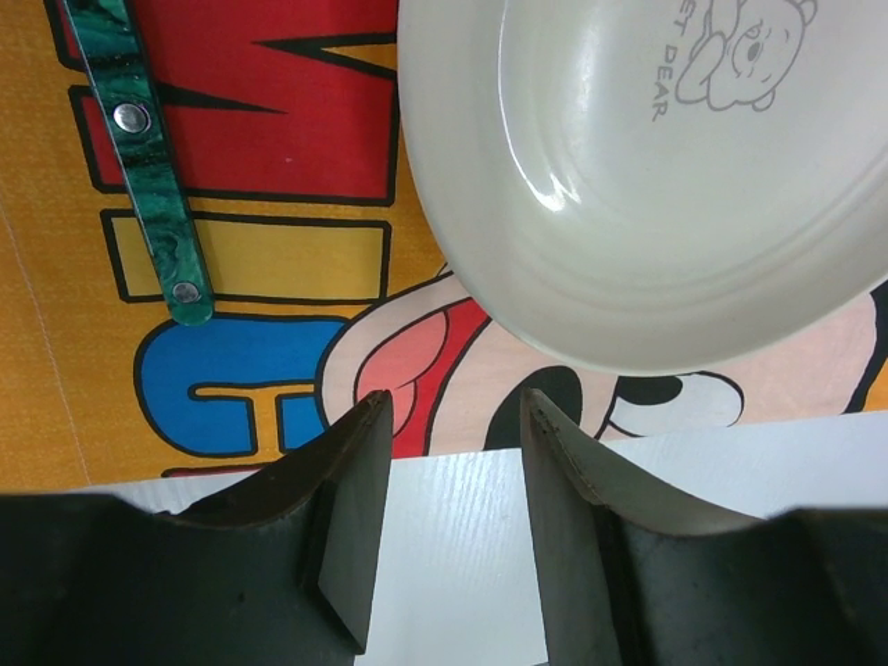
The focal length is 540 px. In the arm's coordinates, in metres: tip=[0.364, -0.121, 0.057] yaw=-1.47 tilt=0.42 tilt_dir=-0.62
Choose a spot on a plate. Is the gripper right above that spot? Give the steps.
Plate: pixel (652, 181)
Where the gripper would land: (422, 332)
Offset right in the picture ≈ 0.074 m
Offset up in the picture ≈ 0.046 m
Picture right, in the arm's axes = (cos(yaw), sin(yaw)) = (cos(-1.47), sin(-1.47)) = (0.101, -0.995)
Picture up, in the arm's axes = (-sin(yaw), cos(yaw)) = (0.995, 0.101)
Move = offset right · picture right + offset up · picture up = 0.074 · (0.101, -0.995) + 0.046 · (0.995, 0.101) = (0.053, -0.069) m
Goal = tip + move = (0.364, -0.121) + (0.053, -0.069) = (0.417, -0.190) m
Length of the move = √(0.053² + (-0.069)²) = 0.087 m
Lined up (within 0.02 m)? 0.087 ≥ 0.02, so no
